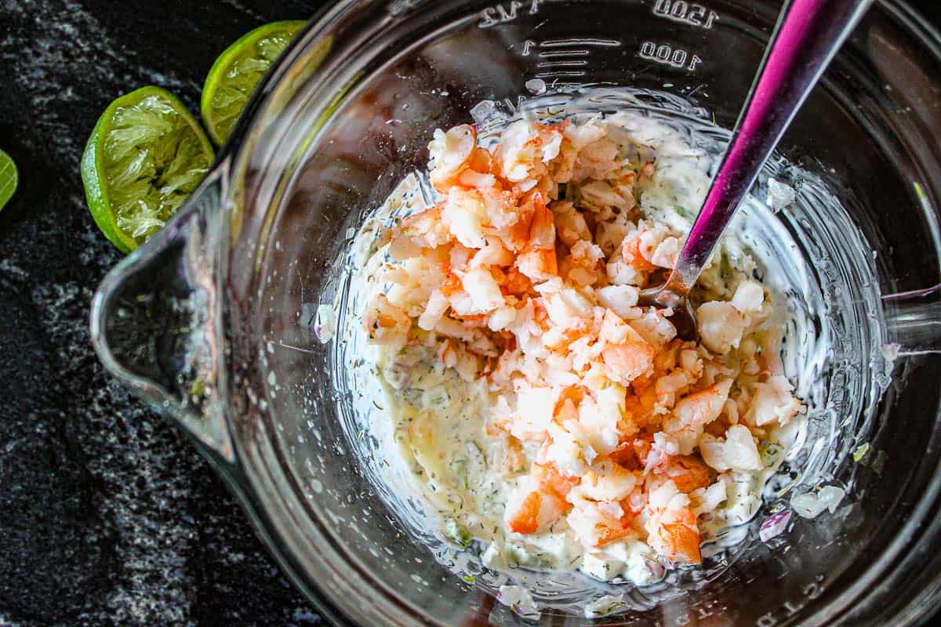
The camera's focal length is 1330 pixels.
Which is closer to where the photo was taken from, the white shrimp piece at pixel <672, 524> or the lime wedge at pixel <142, 164>? The white shrimp piece.
Give me the width of the lime wedge at pixel <142, 164>, please. ~1.9 in.
The length of the white shrimp piece at pixel <672, 524> is what? ~0.8 in.
Across, is the creamy white dressing bigger than 3.3 in? (Y/N) Y.
Camera distance of the creamy white dressing? ~14.4 in.
